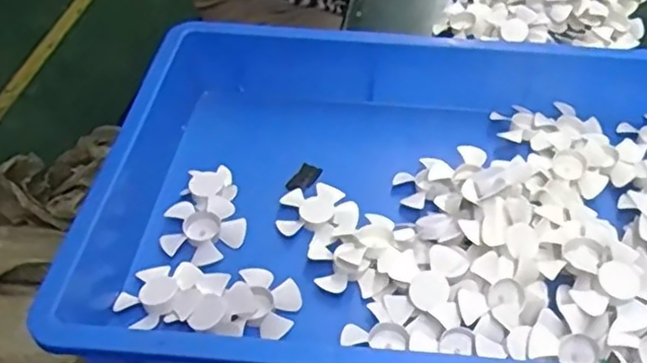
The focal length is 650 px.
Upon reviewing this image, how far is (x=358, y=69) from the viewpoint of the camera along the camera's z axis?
0.665m

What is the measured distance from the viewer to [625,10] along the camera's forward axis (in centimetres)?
77.6

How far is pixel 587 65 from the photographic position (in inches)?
24.73

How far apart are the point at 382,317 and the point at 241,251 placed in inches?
5.36

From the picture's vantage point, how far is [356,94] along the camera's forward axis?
2.238ft

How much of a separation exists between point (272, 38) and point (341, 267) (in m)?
0.248

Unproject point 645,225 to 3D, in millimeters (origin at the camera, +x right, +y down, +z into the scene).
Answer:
(255, 35, 500)

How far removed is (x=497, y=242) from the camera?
498 mm

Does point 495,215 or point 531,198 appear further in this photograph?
point 531,198

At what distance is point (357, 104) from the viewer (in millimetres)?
690

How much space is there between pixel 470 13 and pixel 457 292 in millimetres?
413

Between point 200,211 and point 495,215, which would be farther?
point 200,211

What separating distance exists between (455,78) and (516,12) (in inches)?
6.18

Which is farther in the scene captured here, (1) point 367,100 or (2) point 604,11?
(2) point 604,11

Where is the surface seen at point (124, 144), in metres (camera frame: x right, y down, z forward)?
(-0.161, -0.029, 0.542)

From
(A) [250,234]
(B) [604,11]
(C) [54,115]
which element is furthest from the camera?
(C) [54,115]

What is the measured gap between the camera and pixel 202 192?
58.4 centimetres

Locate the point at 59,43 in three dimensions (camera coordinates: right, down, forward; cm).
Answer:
(-73.2, -38.1, 189.0)

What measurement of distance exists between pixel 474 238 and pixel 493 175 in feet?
0.194

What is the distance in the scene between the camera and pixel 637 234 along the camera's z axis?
19.94 inches

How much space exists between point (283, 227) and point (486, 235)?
17.4cm

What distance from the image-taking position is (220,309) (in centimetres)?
49.3

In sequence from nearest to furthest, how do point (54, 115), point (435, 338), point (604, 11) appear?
point (435, 338)
point (604, 11)
point (54, 115)
